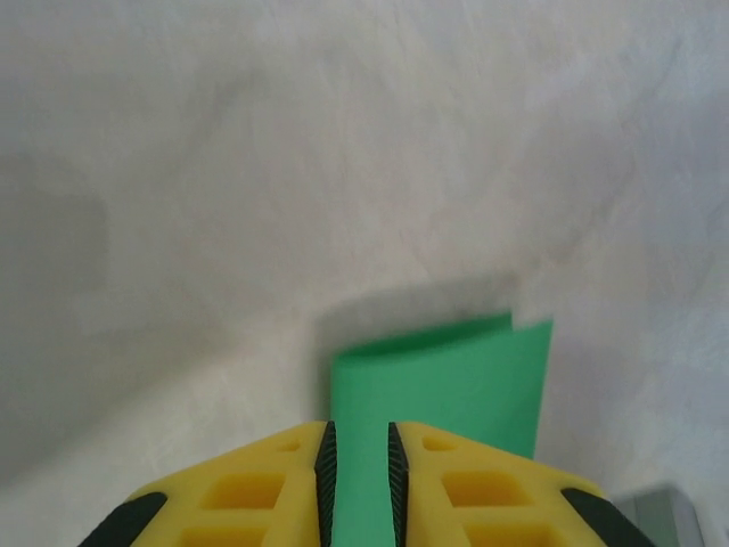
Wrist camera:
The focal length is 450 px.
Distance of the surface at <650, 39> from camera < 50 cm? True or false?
True

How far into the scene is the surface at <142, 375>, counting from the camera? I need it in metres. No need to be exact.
0.10

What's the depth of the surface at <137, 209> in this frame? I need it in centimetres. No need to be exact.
10

